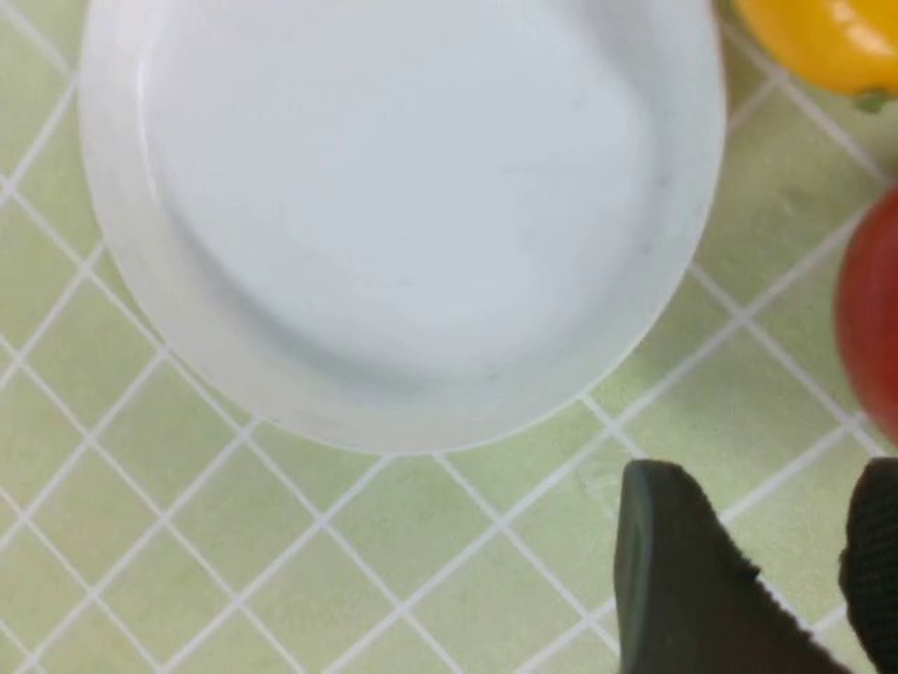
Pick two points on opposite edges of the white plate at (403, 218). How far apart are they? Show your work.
Real size ≈ 18.0 cm
Edge pixels: (101, 226), (702, 226)
Apparent size = 702 − 101 = 601 px
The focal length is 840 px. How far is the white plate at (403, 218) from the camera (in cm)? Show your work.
Depth = focal length × real size / apparent size = 840 × 18.0 / 601 = 25.2 cm
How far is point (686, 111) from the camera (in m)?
0.216
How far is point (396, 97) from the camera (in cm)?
24.9
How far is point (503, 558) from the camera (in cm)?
26.8
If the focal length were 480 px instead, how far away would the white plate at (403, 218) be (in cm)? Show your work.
Depth = focal length × real size / apparent size = 480 × 18.0 / 601 = 14.4 cm
